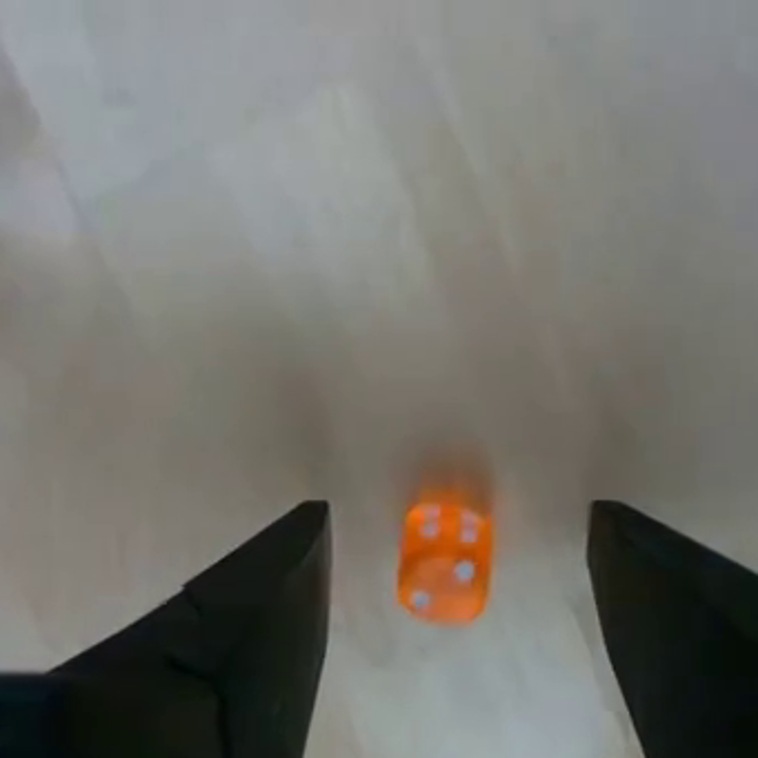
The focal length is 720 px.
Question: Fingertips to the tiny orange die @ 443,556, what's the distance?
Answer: Looks like 0.2 in.

